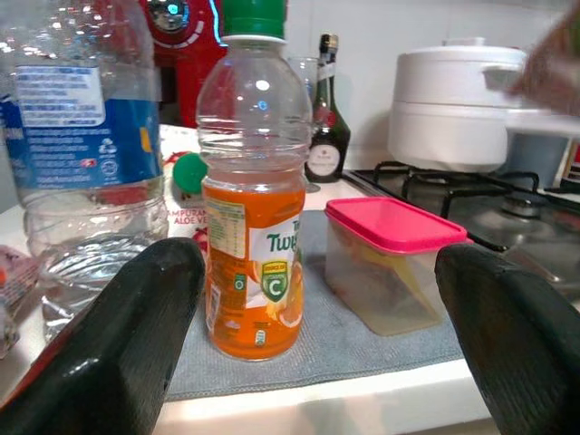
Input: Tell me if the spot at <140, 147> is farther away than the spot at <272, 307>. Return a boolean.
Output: False
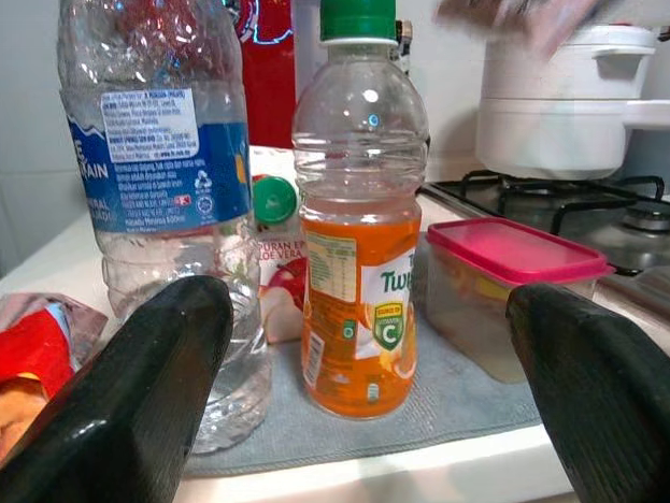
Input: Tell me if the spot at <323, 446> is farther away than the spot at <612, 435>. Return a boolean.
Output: True
